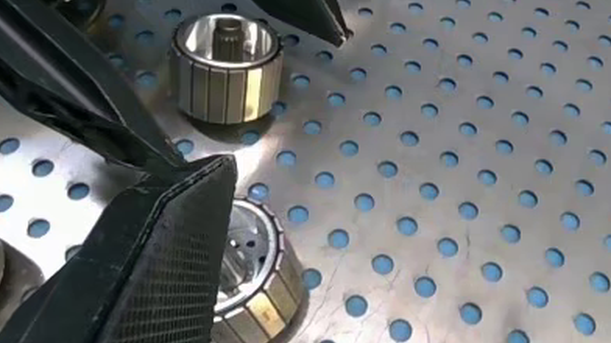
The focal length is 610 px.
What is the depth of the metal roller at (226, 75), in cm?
20.7
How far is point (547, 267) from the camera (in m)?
0.193
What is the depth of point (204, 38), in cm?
20.5
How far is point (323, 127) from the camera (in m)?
0.217
